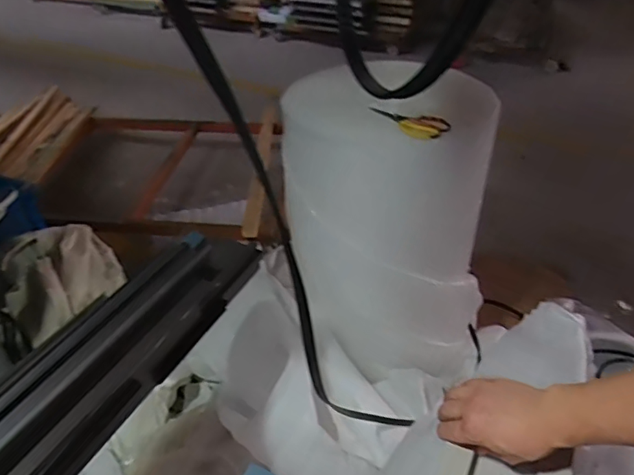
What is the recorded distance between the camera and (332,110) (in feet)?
3.869

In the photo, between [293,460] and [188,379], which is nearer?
[293,460]

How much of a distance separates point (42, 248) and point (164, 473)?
2.737ft

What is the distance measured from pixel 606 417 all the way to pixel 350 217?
876 mm

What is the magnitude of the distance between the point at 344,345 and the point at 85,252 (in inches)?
35.21

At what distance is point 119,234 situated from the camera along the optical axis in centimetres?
240.7

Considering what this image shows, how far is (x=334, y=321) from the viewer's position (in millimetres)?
1457

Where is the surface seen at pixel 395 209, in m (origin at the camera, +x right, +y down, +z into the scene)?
(0.198, -0.070, 1.301)

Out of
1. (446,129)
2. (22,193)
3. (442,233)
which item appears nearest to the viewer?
(446,129)

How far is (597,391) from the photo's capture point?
1.685 ft

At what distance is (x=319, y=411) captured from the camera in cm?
118.2

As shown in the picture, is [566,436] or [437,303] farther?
[437,303]

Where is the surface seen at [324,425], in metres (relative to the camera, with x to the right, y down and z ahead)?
(0.018, 0.432, 1.184)

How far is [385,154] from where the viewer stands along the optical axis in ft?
3.961

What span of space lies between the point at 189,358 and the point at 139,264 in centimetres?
108.6

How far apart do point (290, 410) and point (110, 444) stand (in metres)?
0.495

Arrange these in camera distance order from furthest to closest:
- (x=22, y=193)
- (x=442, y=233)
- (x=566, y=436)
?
(x=22, y=193)
(x=442, y=233)
(x=566, y=436)

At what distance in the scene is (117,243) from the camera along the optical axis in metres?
2.403

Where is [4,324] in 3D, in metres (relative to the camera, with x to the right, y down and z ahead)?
(-0.871, 0.242, 1.437)

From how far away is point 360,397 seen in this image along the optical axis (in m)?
1.284

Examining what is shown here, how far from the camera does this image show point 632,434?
480 mm

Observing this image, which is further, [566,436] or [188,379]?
[188,379]

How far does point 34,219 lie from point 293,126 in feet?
4.363
